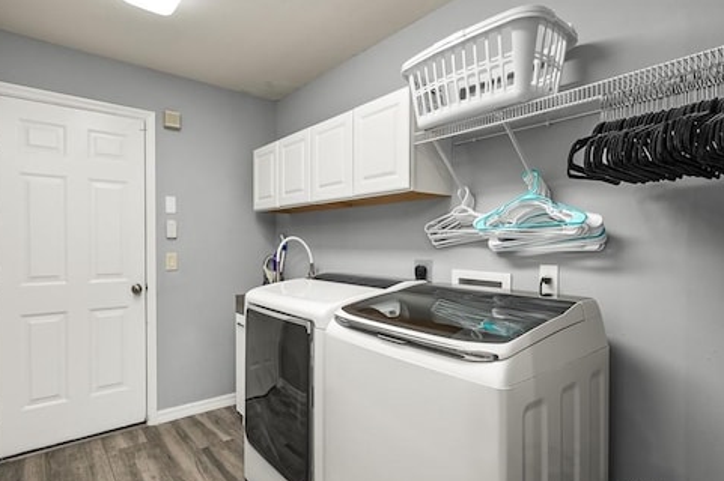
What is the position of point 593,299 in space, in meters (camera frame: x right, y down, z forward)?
(0.80, 0.21, 1.47)

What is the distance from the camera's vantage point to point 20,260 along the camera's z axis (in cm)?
207

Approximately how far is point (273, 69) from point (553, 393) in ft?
8.42

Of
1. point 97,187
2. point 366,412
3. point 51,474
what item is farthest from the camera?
point 97,187

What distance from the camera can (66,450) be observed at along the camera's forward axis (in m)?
2.17

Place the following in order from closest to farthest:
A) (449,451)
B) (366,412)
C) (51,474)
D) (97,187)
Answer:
(449,451) → (366,412) → (51,474) → (97,187)

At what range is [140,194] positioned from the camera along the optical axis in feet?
8.28

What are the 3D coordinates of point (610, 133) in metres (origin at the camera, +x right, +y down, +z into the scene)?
(0.73, -0.32, 1.27)

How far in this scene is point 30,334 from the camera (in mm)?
2113

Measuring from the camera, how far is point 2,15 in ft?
6.25

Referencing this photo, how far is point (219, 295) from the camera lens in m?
2.93

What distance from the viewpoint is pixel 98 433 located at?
7.72 ft

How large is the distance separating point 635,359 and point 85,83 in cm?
323

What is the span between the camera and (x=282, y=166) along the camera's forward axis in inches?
104

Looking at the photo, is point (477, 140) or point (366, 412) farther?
point (477, 140)

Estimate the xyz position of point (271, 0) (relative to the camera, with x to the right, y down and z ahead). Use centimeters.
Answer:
(-48, -125, 198)

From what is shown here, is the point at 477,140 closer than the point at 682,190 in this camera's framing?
No

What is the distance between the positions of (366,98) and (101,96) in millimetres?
1753

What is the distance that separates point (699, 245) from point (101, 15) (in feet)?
9.35

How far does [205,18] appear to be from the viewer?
6.81ft

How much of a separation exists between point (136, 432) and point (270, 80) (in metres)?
2.69

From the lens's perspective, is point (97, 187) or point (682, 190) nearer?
point (682, 190)

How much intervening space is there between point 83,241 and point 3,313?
23.0 inches
